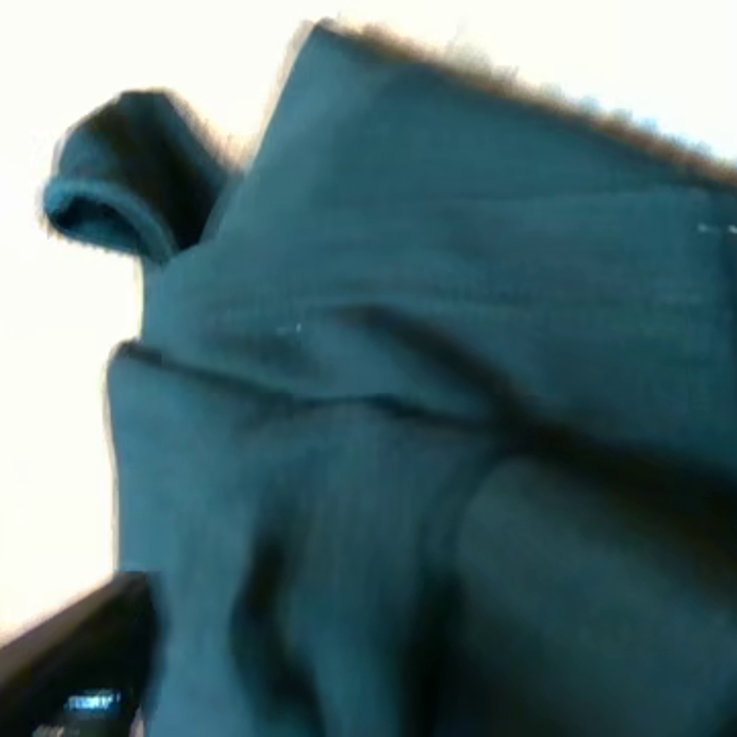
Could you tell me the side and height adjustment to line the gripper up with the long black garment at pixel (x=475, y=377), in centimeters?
right by 0.8 centimetres; up by 3.2 centimetres
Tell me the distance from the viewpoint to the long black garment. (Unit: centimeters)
8.9 centimetres
